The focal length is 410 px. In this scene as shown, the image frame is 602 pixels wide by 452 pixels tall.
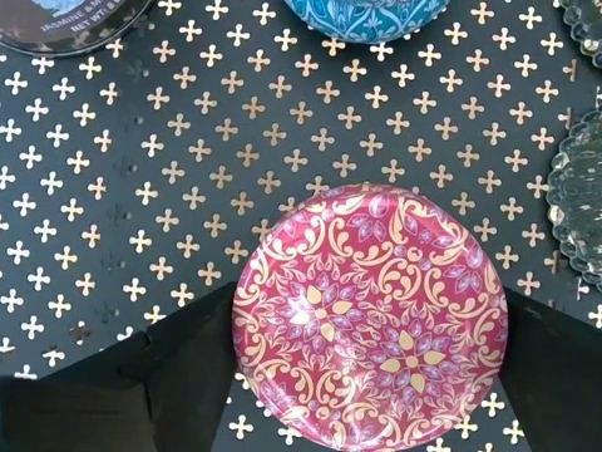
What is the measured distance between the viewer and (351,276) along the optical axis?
0.287 ft

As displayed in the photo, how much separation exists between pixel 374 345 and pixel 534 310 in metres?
0.035

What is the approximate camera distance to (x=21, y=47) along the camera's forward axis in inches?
5.39

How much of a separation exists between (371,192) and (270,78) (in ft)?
0.234

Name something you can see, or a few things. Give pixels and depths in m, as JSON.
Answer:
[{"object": "pink patterned candle stick holder", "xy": [368, 313], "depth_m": 0.089}, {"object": "round wall", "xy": [241, 301], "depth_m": 0.091}]

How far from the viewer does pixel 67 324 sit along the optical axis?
13.8 centimetres

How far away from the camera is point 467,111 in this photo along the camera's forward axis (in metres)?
0.132

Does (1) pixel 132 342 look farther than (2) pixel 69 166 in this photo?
No

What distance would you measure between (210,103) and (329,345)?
0.090 metres

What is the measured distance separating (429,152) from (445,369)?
0.073 m

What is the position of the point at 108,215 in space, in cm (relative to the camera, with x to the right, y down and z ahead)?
(-6.4, -0.4, 13.9)

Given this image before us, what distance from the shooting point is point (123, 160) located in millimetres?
140

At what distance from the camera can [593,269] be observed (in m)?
0.124

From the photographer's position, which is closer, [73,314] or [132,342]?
[132,342]

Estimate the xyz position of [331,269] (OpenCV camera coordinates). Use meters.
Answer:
(0.007, 0.009, 0.088)

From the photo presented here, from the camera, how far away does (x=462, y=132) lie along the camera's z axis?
132 millimetres

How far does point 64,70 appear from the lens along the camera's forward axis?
0.142 meters
